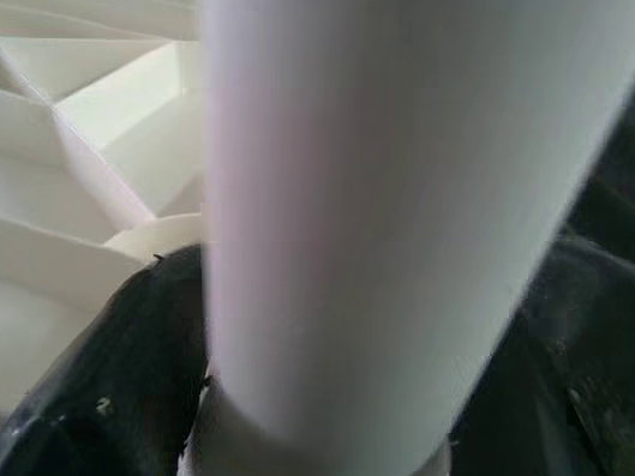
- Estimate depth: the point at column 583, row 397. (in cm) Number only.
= 6.7
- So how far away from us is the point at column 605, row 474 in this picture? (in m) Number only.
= 0.063
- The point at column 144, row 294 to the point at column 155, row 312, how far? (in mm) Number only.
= 4
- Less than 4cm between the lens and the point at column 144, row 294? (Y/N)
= N
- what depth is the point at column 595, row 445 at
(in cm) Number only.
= 6.5
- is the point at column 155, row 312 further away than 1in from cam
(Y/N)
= Y
